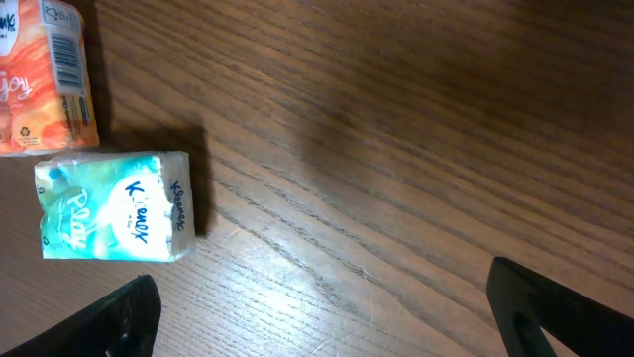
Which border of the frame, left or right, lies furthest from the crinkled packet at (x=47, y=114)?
right
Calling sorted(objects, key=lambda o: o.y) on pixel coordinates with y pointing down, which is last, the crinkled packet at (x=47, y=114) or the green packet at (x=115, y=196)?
the green packet
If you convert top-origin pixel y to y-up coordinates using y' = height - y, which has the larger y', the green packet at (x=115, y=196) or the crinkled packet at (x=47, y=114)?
the crinkled packet
